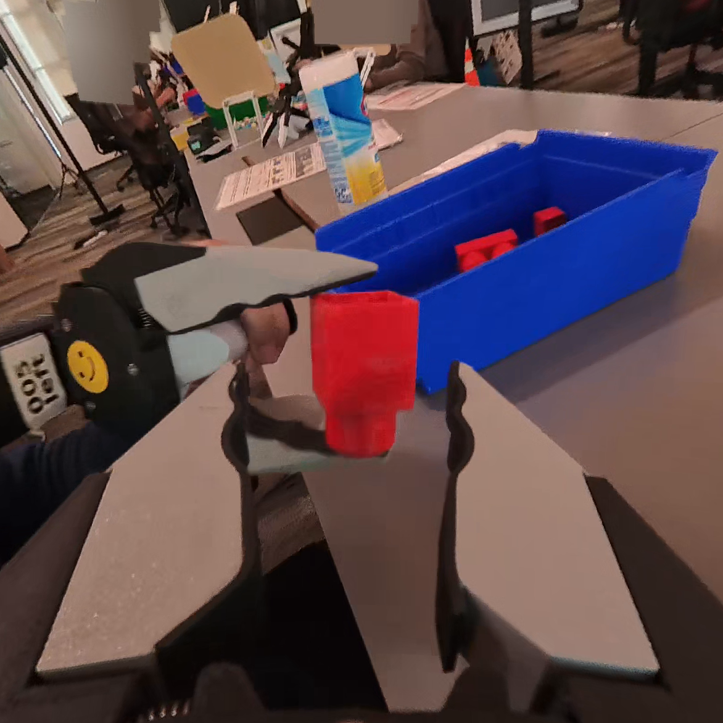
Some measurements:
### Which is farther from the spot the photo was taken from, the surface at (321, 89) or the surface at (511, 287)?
surface at (321, 89)

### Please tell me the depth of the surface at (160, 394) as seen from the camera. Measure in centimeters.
22.5

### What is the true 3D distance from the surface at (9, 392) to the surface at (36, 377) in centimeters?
1.7

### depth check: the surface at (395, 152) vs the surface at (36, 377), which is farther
surface at (395, 152)

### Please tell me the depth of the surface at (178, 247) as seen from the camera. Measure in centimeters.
19.2

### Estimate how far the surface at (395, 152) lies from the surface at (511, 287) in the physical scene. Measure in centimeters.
78.7

